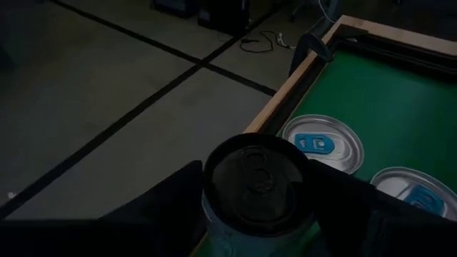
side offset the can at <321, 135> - 5.1 cm right
